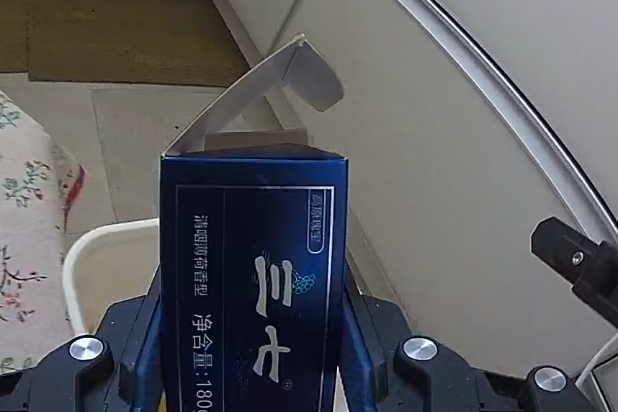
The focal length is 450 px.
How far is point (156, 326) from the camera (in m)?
0.085
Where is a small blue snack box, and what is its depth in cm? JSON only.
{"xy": [254, 214], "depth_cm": 8.8}
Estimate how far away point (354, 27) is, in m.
0.662
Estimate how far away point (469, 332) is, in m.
0.494
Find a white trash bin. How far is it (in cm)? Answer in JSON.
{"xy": [110, 266], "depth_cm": 31.1}
